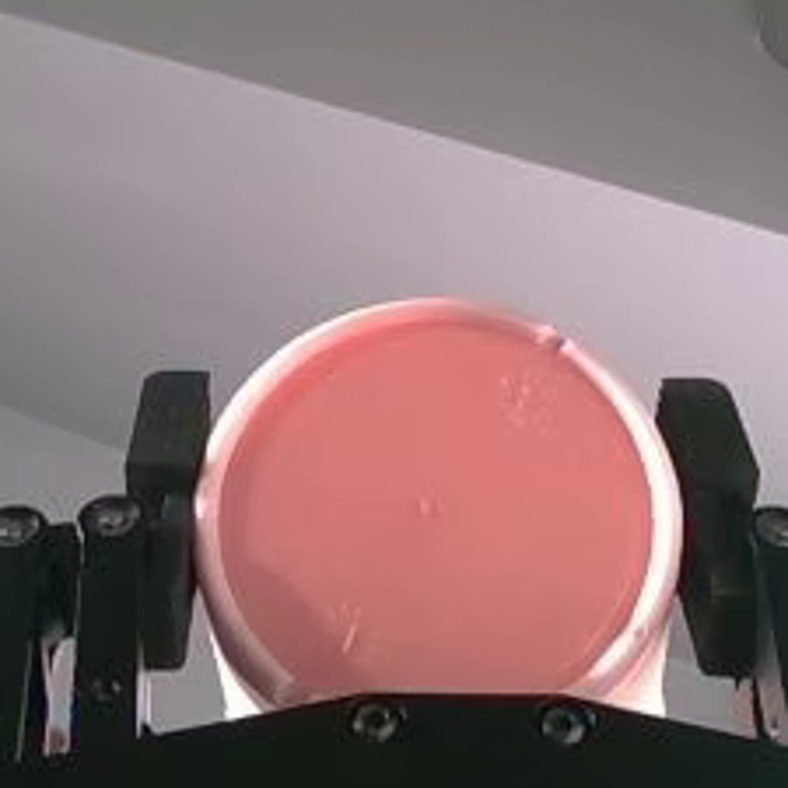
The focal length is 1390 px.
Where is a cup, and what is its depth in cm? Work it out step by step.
Pixel: (432, 513)
Edge pixels: (197, 502), (681, 502)
Span in the image = 681 - 197 = 484 px
Actual span: about 5.2 cm
Depth = focal length * actual span / span in the image = 1390 * 5.2 / 484 = 14.9 cm
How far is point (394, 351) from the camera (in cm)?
16.0
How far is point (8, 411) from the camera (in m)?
1.256
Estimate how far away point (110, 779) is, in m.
0.110
